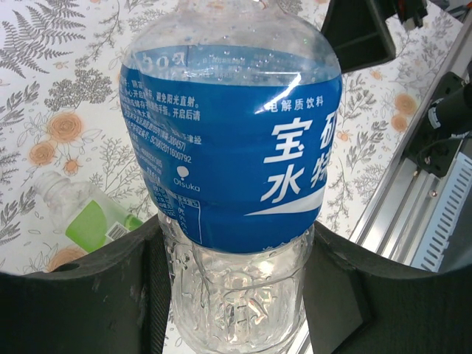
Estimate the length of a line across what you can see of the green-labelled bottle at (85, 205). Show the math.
Real size ≈ 5.4 cm
Endpoints: (64, 233), (99, 189)
Apparent size = sqrt((99 - 64)^2 + (233 - 189)^2) = 56 px
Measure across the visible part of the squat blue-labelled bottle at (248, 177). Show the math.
Real size ≈ 5.4 cm
Endpoints: (143, 177), (326, 177)
Apparent size = 326 - 143 = 183 px
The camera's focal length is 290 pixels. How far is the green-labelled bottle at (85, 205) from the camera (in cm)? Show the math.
Depth = focal length * real size / apparent size = 290 * 5.4 / 56 = 28.0 cm
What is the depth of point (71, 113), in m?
0.368
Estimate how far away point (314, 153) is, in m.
0.072
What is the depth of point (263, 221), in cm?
7.6
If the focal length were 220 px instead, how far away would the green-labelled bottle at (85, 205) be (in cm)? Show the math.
Depth = focal length * real size / apparent size = 220 * 5.4 / 56 = 21.2 cm
